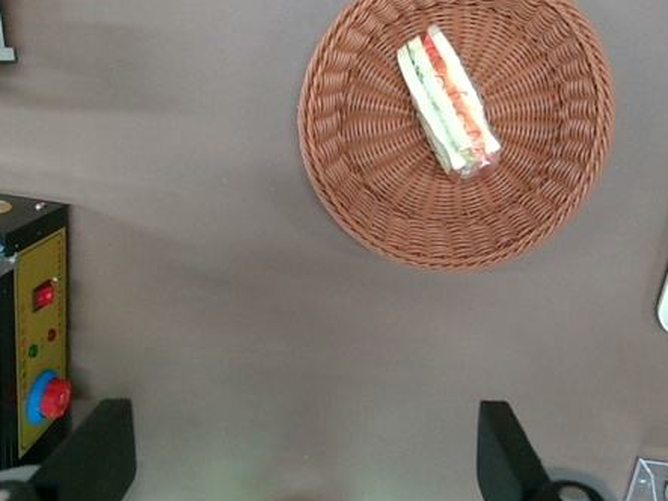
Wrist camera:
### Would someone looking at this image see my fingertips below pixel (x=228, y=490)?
No.

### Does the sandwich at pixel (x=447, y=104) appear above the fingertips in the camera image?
Yes.

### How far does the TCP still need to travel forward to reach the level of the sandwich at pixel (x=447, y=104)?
41.1 centimetres.

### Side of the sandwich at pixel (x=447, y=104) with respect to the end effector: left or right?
Right.

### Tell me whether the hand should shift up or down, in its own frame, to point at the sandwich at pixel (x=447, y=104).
Up.

